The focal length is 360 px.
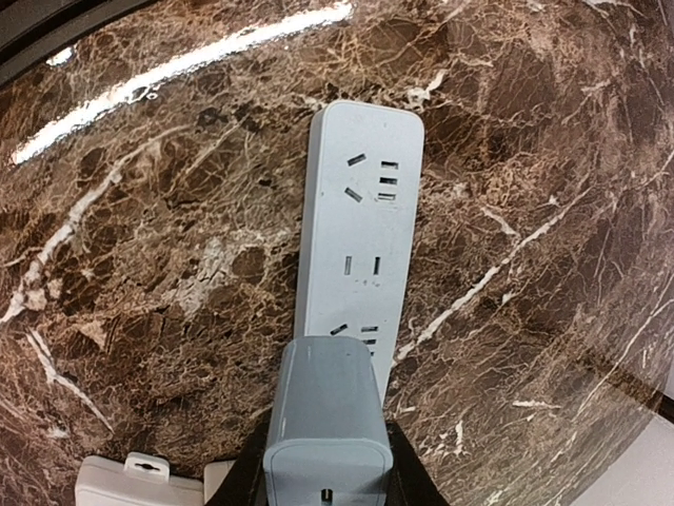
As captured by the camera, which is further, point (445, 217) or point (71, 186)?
point (445, 217)

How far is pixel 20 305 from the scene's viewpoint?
0.431 feet

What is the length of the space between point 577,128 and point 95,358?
32.3cm

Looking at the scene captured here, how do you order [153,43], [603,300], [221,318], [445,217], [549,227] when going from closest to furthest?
[153,43], [221,318], [445,217], [549,227], [603,300]

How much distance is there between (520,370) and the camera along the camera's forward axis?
0.773 feet

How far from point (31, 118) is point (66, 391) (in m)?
0.137

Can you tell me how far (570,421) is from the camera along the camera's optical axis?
0.291 m

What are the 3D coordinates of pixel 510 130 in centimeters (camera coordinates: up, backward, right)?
(7.1, -18.1, 10.5)

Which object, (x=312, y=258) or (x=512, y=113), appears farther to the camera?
(x=512, y=113)

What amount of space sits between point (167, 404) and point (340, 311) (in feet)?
0.347

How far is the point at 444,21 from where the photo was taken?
155mm

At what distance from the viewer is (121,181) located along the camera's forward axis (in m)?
0.135

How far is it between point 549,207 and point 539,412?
0.187 m

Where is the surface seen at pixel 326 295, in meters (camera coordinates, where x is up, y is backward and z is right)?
(-0.017, -0.144, 0.000)

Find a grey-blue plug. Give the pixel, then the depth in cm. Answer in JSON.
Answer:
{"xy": [326, 417], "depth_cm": 7.6}

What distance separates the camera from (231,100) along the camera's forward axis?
14.0 cm

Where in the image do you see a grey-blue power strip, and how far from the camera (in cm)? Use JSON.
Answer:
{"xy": [363, 228], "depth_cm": 14.1}

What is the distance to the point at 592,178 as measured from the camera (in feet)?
0.696

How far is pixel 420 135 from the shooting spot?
0.138m
